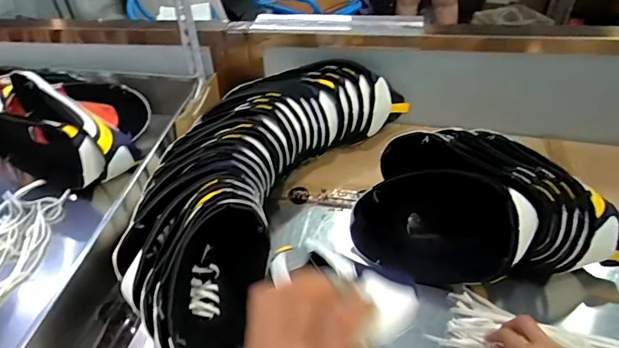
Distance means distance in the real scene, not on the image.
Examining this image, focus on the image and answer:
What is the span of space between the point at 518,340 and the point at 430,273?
6.60 inches

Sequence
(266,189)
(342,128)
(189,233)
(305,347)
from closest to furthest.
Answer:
(305,347)
(189,233)
(266,189)
(342,128)

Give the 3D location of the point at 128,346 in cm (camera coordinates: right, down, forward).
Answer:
(-24.0, 22.8, 56.2)

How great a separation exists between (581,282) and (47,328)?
0.709 m

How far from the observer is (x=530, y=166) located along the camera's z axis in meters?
0.584

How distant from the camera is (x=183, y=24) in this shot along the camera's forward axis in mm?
794

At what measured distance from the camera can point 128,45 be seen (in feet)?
3.431

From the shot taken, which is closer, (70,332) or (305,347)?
(305,347)

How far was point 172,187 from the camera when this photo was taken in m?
0.564

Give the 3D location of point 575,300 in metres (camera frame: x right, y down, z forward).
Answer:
(0.355, 0.172, 0.626)

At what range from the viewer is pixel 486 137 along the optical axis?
2.079 ft

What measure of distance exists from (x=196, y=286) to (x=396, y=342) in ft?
0.853

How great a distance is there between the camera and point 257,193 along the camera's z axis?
64.7cm

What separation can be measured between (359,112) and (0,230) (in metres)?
0.638

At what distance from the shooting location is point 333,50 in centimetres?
85.7

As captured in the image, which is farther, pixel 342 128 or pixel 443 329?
pixel 342 128

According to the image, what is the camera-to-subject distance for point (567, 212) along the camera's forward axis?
0.558 meters

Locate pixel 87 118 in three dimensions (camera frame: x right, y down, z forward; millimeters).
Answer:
(-375, -92, 732)

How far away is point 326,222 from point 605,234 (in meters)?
0.357

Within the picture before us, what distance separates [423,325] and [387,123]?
39.8cm

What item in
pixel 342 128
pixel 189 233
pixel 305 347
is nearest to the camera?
pixel 305 347

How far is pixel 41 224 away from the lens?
717 millimetres
